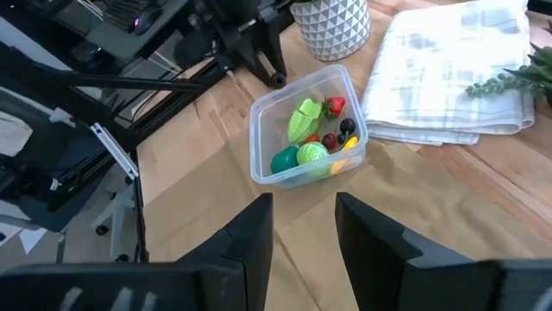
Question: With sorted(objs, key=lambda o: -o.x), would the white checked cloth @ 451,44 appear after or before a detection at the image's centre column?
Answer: Before

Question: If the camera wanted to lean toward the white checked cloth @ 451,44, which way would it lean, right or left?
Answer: Right

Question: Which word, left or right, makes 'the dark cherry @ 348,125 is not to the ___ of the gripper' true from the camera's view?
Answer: Left

